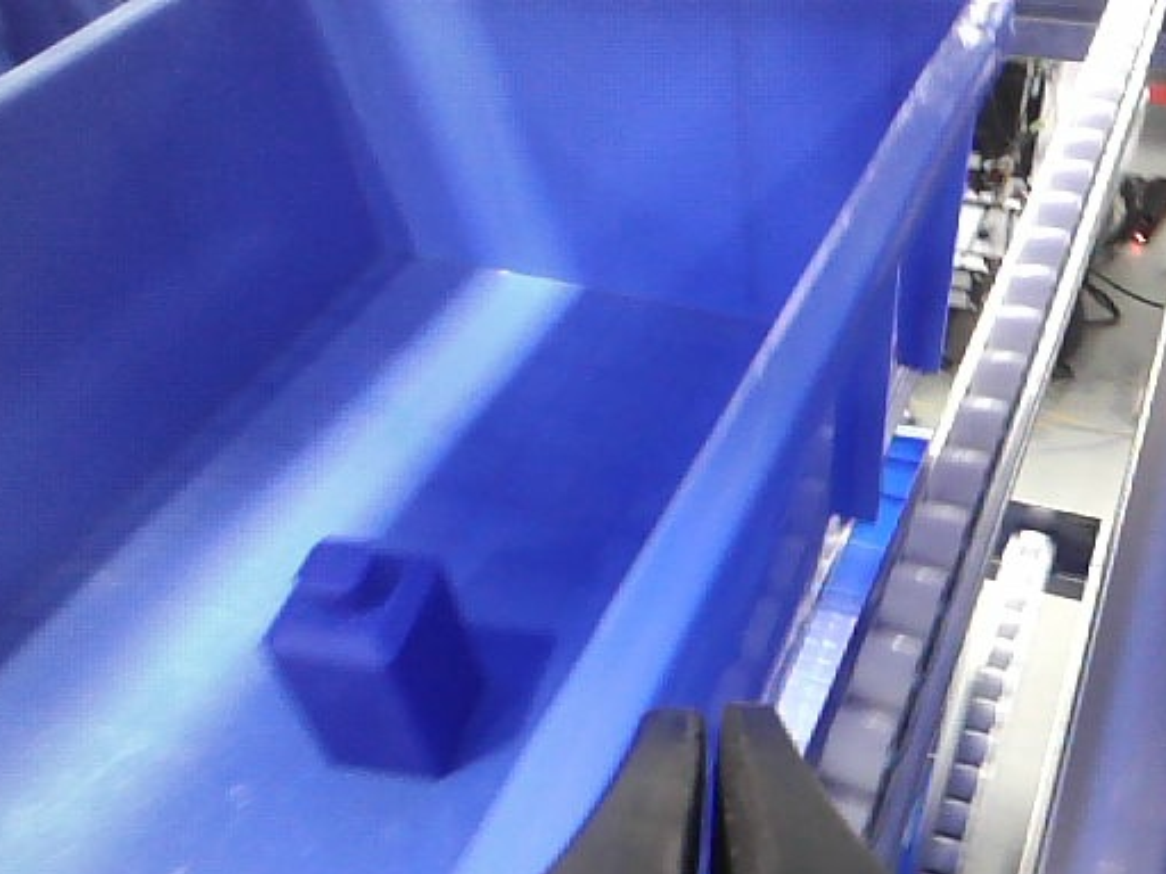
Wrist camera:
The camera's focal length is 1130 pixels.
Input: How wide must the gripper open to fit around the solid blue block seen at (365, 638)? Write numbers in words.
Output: Seven centimetres.
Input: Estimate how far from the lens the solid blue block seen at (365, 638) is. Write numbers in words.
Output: Thirty-four centimetres.
